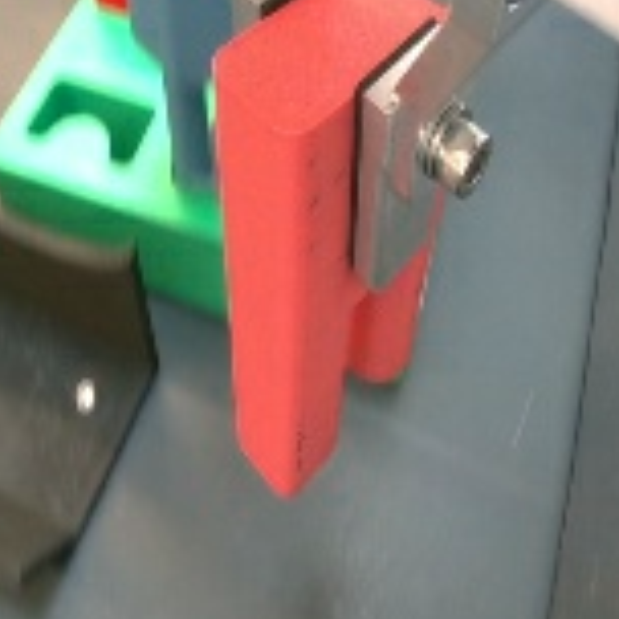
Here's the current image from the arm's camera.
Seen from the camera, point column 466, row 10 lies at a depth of 10 centimetres.
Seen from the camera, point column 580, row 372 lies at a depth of 35 centimetres.
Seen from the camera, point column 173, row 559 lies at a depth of 29 centimetres.
